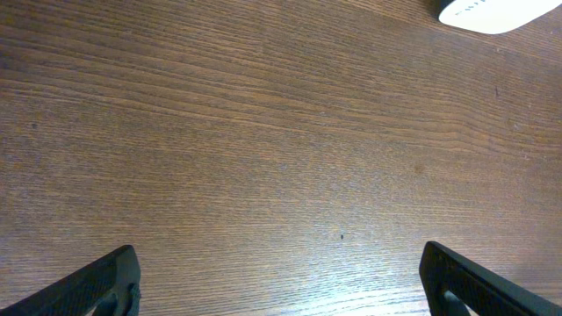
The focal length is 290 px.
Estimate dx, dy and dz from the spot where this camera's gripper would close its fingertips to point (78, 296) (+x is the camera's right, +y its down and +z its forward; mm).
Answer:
(-48, -1, -27)

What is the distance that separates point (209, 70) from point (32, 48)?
10.2 centimetres

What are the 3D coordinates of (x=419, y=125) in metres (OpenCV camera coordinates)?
(0.124, -0.030, 0.257)

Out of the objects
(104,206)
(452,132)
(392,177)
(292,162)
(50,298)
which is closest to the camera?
(50,298)

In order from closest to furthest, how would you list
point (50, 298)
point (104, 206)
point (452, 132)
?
1. point (50, 298)
2. point (104, 206)
3. point (452, 132)

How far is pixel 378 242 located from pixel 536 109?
240mm

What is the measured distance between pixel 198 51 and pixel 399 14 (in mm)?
177

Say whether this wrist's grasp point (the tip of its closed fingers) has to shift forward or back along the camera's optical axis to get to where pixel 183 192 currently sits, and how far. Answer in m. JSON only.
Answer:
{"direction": "forward", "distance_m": 0.099}

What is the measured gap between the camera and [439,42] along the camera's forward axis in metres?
0.262

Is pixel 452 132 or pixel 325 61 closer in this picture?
pixel 325 61

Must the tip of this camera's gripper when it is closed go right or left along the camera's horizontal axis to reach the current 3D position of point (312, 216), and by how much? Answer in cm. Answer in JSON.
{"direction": "right", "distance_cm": 2.4}

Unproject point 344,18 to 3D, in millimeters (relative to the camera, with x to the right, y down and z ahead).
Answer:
(51, -114, 230)

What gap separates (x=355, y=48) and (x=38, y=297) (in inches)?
9.41

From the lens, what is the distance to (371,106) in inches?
9.45

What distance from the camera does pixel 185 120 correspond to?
0.194 m

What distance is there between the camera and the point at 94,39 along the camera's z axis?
0.577ft

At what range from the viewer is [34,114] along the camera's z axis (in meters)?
0.167

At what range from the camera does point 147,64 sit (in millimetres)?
186

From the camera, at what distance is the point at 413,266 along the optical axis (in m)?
0.258

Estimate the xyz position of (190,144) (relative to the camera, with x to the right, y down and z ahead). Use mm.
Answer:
(-63, -10, 195)

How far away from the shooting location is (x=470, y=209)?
10.96 inches

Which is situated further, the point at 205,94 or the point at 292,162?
the point at 292,162

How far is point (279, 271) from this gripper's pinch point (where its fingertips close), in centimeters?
13.3

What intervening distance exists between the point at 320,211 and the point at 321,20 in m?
0.151

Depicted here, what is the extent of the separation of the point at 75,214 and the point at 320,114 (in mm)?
179

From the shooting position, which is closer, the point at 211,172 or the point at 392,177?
the point at 211,172

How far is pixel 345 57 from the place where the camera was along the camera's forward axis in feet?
0.759
